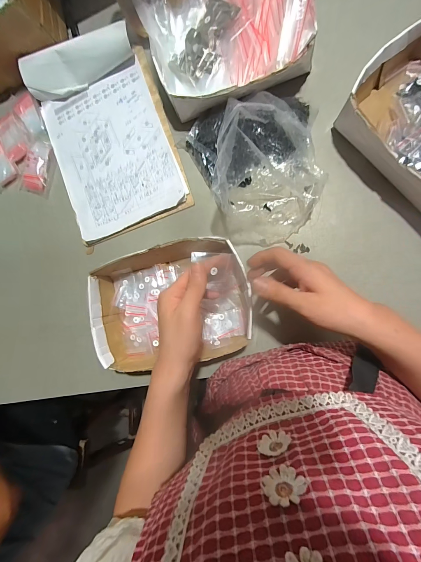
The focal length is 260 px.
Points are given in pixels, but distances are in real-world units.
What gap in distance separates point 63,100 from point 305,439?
0.643 meters

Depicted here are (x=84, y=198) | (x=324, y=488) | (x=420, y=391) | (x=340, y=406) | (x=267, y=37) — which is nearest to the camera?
(x=324, y=488)

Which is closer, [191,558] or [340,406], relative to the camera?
[191,558]

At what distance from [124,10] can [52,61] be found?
0.151 m

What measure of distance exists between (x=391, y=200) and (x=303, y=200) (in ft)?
0.435

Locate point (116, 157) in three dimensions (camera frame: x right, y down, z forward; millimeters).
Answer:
(-171, -224, 479)

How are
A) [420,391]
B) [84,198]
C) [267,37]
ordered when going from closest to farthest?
1. [420,391]
2. [267,37]
3. [84,198]

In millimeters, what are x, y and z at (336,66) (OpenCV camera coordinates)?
(207, -351, 429)

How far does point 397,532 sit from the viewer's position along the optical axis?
0.471 feet

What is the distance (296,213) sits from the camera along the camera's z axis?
42.8cm

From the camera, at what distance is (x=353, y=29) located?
1.414 feet

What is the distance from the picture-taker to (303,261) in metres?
0.293

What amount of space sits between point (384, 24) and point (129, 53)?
423mm

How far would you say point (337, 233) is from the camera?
0.422 m

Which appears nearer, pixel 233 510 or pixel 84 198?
pixel 233 510

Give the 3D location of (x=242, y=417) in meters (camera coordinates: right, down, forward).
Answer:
(0.030, 0.126, 0.246)

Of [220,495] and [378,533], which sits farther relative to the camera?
[220,495]

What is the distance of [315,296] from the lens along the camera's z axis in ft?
0.918

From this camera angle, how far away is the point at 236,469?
199 mm

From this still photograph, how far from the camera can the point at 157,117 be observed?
0.467 m

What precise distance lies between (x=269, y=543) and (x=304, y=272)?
0.724 ft

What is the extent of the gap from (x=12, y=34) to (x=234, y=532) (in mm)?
698

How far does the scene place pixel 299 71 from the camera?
1.399 ft
